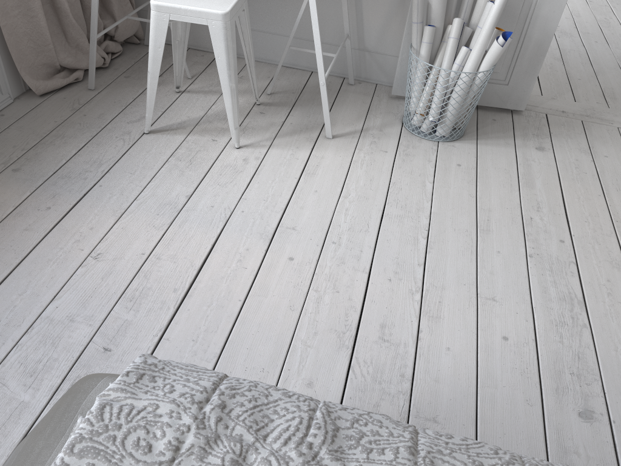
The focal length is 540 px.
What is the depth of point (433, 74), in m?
2.34
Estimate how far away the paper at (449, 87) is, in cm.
238.4
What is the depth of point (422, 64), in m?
2.33
